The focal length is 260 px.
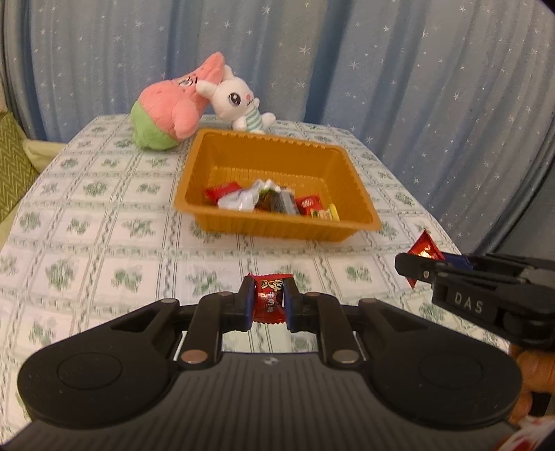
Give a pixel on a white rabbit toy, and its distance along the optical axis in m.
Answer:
(236,101), 0.473 m

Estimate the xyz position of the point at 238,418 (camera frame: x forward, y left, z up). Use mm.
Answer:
(40, 6, -40)

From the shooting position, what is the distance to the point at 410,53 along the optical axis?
627 mm

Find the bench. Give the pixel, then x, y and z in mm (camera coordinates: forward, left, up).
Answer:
(104, 222), at (317, 238, -4)

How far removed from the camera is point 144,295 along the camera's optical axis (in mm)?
256

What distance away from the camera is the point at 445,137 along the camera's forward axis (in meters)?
0.731

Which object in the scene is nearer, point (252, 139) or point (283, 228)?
point (283, 228)

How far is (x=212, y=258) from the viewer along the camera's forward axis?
31.5 centimetres

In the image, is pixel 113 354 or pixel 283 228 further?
pixel 283 228

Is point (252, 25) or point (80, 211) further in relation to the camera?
point (252, 25)

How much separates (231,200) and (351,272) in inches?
7.38

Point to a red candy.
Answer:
(270,299)

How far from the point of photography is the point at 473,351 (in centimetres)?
4.9

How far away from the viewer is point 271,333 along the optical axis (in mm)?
256

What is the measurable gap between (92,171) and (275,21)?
0.624m

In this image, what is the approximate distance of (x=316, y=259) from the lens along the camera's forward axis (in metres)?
0.344

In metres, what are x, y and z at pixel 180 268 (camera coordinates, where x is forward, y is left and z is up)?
(0.294, 0.108, -0.058)

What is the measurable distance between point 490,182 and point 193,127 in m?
1.208

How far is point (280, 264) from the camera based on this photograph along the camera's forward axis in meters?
0.327

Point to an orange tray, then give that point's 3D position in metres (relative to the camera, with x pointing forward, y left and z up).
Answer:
[278,227], at (0.335, -0.010, -0.010)

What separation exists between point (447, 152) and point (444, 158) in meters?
0.029
